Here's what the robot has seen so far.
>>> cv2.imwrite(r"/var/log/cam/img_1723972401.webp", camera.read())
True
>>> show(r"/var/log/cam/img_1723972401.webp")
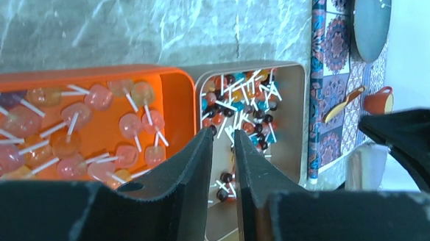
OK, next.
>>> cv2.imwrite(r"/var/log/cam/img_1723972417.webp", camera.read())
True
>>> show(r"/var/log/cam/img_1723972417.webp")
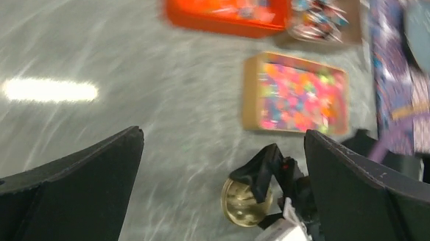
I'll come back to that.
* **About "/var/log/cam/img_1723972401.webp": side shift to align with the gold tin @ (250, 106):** right by 2.5 cm
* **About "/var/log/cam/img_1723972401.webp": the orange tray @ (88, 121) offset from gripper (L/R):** left by 12.2 cm
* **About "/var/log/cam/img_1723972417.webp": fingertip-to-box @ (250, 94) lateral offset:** right by 2.7 cm
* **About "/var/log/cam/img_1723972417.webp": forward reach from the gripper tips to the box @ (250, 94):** 20.1 cm
